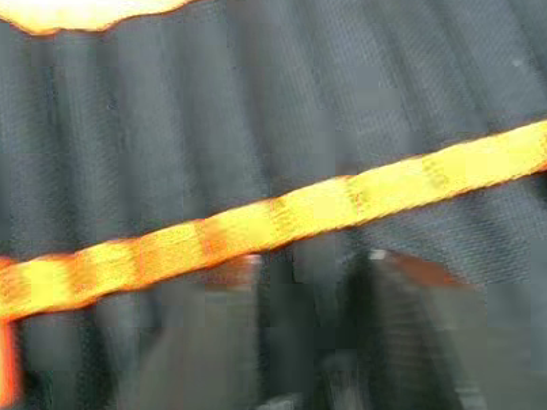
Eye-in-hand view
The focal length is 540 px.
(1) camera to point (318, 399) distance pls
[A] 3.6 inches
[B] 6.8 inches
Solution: A
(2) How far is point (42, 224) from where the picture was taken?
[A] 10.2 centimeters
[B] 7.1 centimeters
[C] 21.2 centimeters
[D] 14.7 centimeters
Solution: A
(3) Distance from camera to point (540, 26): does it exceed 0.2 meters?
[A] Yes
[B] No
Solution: B
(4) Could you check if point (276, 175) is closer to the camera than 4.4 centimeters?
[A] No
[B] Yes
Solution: A
